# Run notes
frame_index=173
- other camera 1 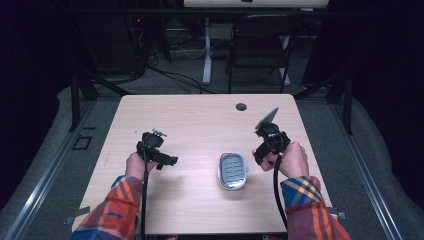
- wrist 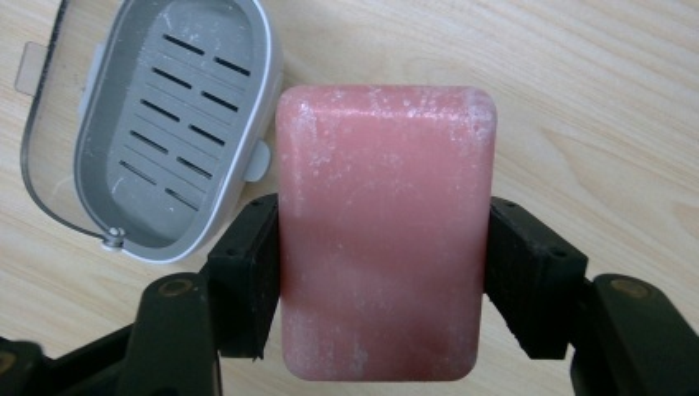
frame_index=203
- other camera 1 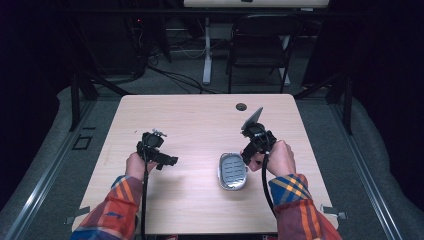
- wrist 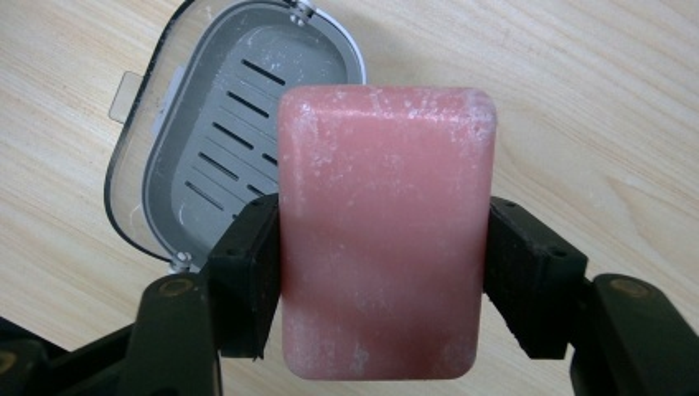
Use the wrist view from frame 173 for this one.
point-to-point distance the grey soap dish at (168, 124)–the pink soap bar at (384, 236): 13 cm
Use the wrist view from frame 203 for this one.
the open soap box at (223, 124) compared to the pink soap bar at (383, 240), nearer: The pink soap bar
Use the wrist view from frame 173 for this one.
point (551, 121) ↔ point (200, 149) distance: 18 cm
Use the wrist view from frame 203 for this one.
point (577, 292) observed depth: 7 cm
